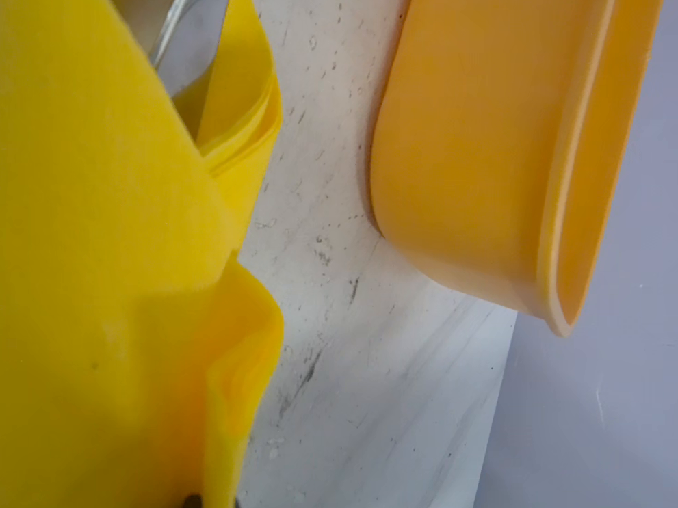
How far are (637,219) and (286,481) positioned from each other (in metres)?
0.515

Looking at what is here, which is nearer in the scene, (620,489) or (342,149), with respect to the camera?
(342,149)

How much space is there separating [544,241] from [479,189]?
23mm

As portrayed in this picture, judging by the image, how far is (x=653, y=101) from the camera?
57.8 cm

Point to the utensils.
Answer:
(178, 14)

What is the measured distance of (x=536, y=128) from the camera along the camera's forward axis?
15.1 centimetres

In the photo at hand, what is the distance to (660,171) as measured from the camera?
570mm

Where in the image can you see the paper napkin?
[66, 282]

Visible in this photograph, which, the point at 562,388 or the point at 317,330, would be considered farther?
the point at 562,388

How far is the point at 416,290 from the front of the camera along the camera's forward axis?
0.878 feet

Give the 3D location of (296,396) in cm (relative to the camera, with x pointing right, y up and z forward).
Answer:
(-1.7, -5.0, 17.6)

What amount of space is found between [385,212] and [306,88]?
2.38 inches

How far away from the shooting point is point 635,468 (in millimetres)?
563

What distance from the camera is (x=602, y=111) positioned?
29.7cm

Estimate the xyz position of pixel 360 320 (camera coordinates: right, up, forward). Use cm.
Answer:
(0.7, -2.7, 21.2)

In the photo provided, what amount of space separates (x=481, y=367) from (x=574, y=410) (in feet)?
0.662

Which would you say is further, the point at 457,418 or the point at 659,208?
the point at 659,208

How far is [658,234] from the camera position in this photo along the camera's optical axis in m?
0.567

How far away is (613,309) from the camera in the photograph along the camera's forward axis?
0.578m
